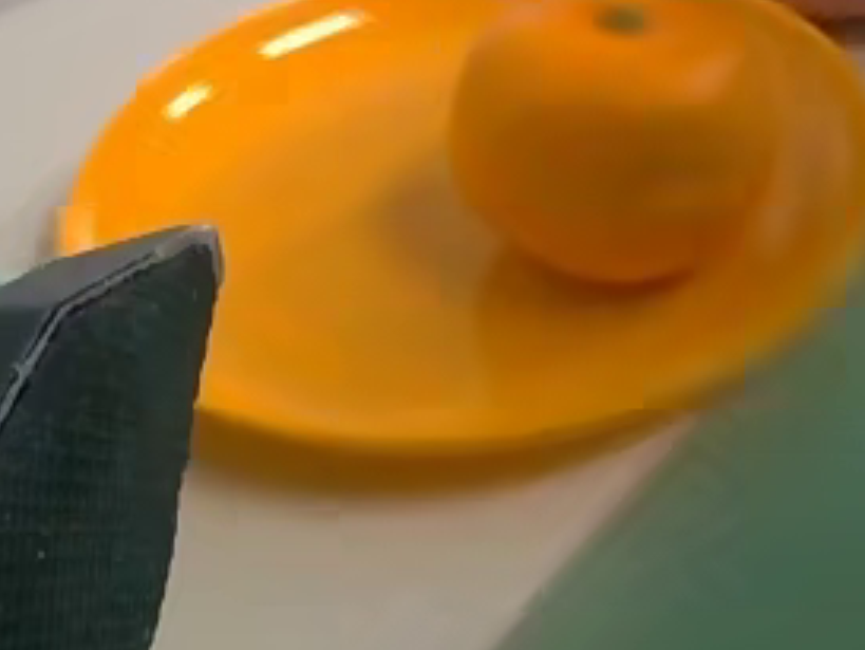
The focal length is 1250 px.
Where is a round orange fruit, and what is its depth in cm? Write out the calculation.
Location: (609, 115)
Edges: (451, 133), (771, 133)
Apparent size = 771 − 451 = 320 px
True size ≈ 7.2 cm
Depth = focal length × true size ÷ apparent size = 1250 × 7.2 ÷ 320 = 28.1 cm
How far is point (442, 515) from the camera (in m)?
0.238
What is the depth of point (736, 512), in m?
0.229
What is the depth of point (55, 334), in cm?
7.3
